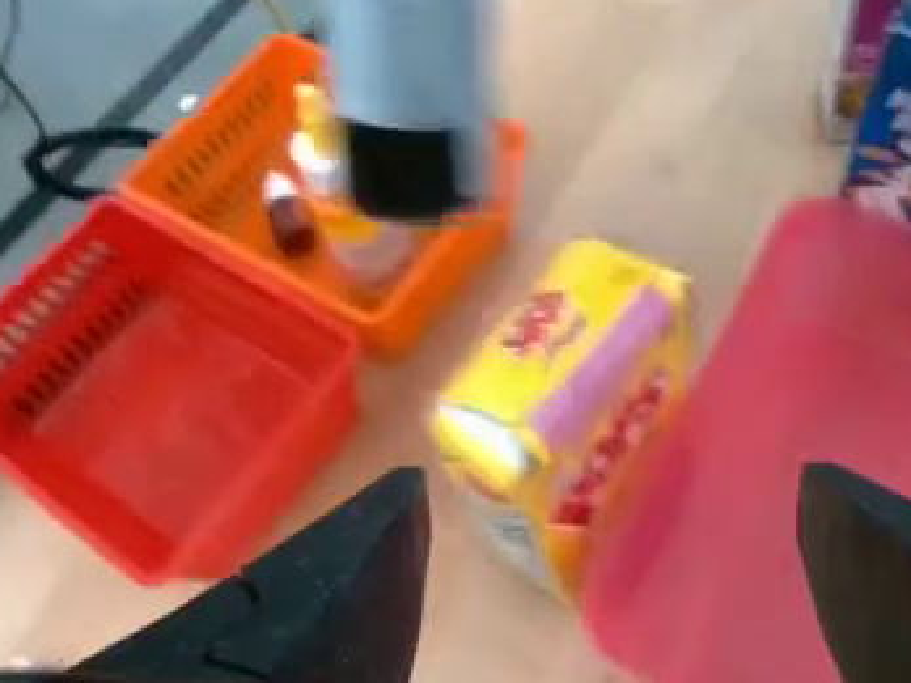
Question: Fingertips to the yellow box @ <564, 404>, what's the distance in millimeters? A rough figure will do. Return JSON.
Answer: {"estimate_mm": 106}

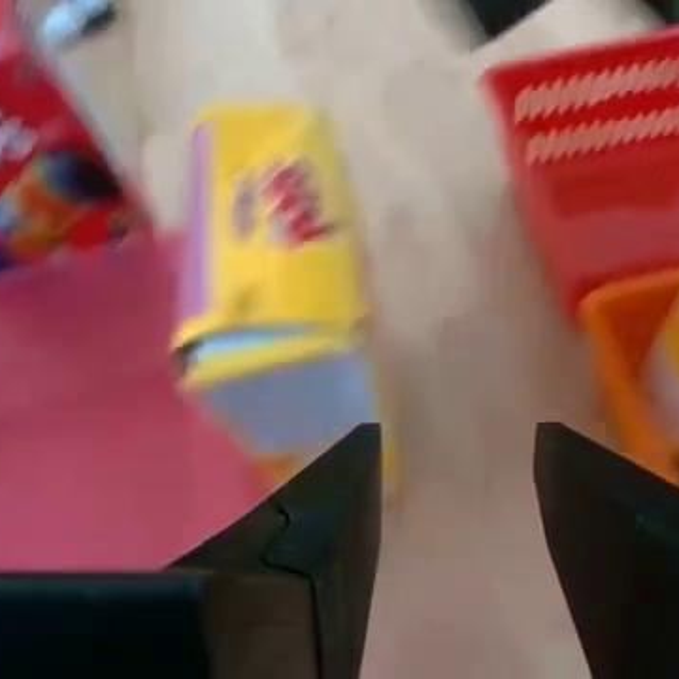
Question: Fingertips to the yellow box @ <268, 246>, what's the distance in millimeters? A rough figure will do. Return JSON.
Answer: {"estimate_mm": 58}

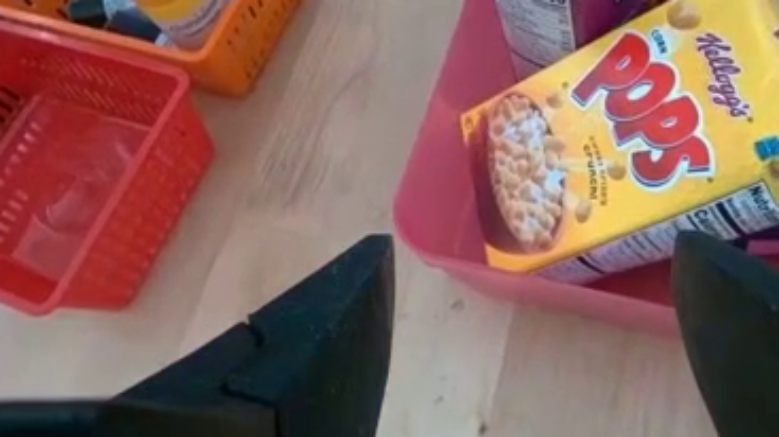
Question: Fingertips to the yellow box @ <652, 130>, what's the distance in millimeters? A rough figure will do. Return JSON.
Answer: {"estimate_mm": 130}

